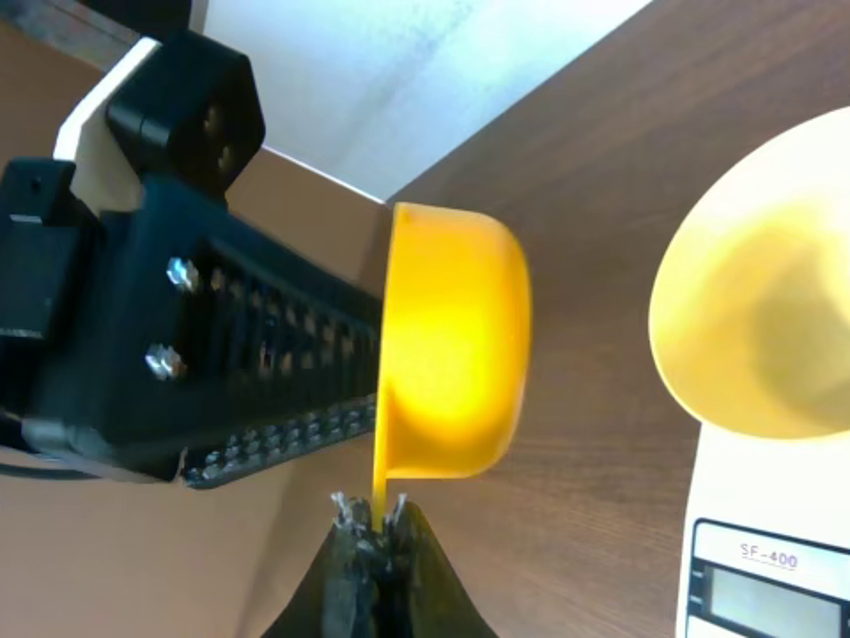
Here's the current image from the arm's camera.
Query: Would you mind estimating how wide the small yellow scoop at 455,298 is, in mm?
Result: about 25 mm
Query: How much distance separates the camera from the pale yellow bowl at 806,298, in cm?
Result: about 23.0 cm
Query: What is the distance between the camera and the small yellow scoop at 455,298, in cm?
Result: about 9.8 cm
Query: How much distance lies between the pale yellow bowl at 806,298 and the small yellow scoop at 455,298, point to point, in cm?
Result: about 20.5 cm
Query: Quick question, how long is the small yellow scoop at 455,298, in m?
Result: about 0.049 m
